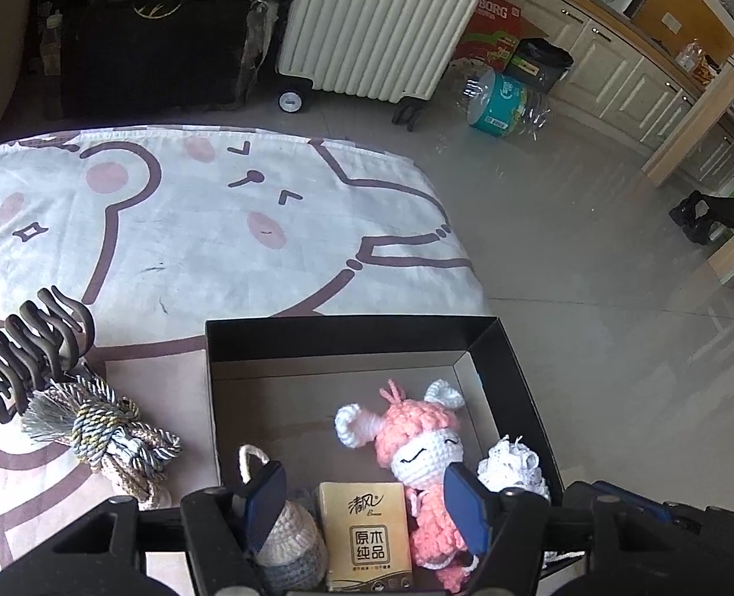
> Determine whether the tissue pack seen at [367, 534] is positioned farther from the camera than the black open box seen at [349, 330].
Nope.
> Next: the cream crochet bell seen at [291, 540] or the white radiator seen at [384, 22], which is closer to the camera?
The cream crochet bell.
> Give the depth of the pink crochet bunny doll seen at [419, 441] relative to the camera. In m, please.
0.241 m.
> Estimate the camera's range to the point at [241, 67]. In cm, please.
71.7 cm.
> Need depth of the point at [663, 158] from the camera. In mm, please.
1486 mm.
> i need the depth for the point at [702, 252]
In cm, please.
137.1 cm.
